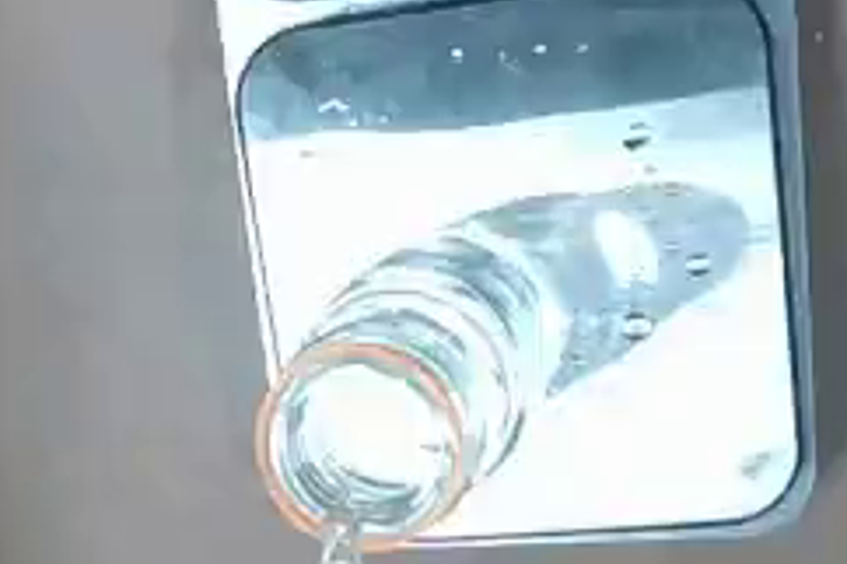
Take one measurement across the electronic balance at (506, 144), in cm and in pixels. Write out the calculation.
True span ≈ 14.1 cm
Endpoints: (239, 159), (798, 128)
Apparent span = √((798 − 239)² + (159 − 128)²) = 560 px
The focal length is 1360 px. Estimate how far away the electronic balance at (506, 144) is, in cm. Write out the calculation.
Depth = focal length × true span / apparent span = 1360 × 14.1 / 560 = 34.2 cm
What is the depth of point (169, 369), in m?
0.412
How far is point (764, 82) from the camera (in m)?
0.326
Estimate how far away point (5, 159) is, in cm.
40.5
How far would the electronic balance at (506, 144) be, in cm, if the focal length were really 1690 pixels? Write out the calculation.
Depth = focal length × true span / apparent span = 1690 × 14.1 / 560 = 42.6 cm
